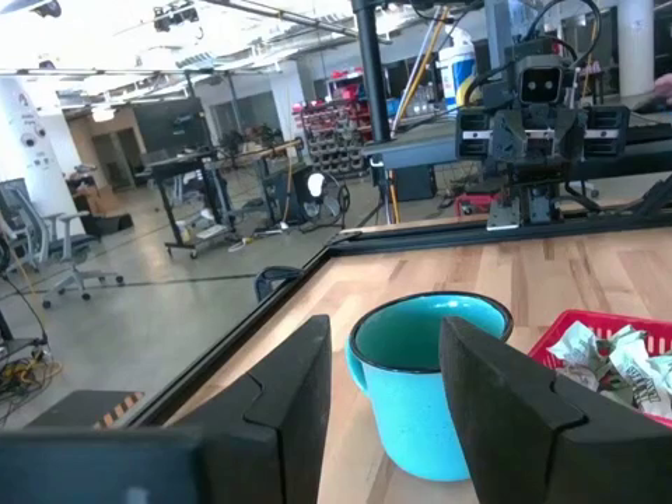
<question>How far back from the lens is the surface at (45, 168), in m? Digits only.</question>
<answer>4.45</answer>
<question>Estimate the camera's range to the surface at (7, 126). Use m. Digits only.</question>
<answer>4.21</answer>
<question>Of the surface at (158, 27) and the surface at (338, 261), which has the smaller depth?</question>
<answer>surface at (338, 261)</answer>
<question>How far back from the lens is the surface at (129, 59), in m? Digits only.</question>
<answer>4.80</answer>
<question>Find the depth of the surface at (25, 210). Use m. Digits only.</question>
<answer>4.03</answer>
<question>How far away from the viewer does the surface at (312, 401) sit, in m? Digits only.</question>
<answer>0.08</answer>
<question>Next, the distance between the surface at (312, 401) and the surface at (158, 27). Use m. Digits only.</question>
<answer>5.57</answer>
